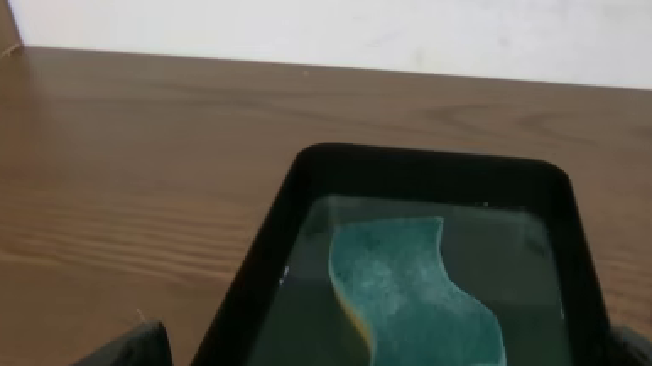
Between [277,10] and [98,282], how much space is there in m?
0.347

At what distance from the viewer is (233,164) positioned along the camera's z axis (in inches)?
17.92

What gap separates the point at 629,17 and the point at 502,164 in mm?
268

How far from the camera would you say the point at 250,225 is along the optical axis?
38.9 cm

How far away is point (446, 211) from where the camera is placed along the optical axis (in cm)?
38.6

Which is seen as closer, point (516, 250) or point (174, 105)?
point (516, 250)

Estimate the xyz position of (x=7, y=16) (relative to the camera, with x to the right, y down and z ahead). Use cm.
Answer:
(-36.3, -19.3, 65.8)

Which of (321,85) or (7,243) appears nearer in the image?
(7,243)

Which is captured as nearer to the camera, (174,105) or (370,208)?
(370,208)

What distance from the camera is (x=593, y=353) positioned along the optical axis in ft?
0.869

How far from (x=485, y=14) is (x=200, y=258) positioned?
0.366 m

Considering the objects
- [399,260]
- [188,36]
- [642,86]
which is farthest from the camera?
[188,36]

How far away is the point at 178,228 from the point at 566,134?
0.337 m

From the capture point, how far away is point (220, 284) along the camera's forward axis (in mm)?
343

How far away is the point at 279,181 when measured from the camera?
1.415ft

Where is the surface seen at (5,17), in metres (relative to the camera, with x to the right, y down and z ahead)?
(-0.363, -0.190, 0.656)

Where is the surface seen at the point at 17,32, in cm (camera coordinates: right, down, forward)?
(-36.0, -17.8, 67.4)

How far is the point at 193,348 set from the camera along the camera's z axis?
304mm

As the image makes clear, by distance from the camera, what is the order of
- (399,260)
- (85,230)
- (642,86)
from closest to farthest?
(399,260)
(85,230)
(642,86)

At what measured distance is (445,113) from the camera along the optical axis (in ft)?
1.682

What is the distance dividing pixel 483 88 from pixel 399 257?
311 mm

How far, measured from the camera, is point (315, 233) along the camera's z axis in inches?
14.77

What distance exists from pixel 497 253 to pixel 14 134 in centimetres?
42.9
